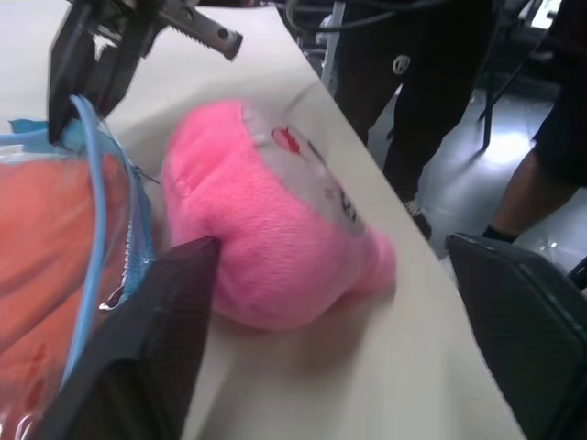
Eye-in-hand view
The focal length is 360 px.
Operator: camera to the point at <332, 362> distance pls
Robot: 140 millimeters.
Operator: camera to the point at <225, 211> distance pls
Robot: 105 millimeters.
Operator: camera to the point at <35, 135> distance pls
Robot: 169 millimeters.
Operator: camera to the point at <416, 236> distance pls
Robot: 202 millimeters.
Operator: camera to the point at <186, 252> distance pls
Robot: 84 millimeters.
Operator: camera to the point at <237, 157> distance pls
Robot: 111 millimeters.
